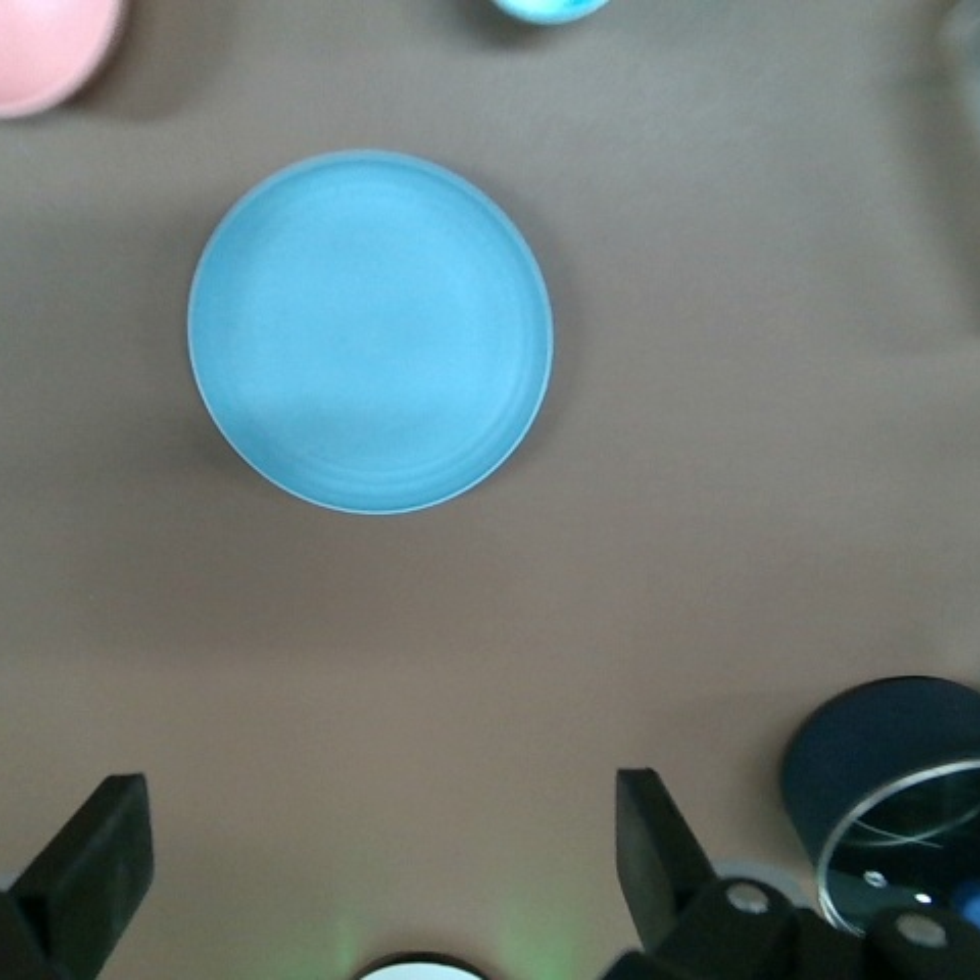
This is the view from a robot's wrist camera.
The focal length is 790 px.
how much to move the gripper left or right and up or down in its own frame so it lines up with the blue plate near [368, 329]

Left by 0.026 m, up by 0.118 m

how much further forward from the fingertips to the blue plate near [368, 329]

About 0.300 m

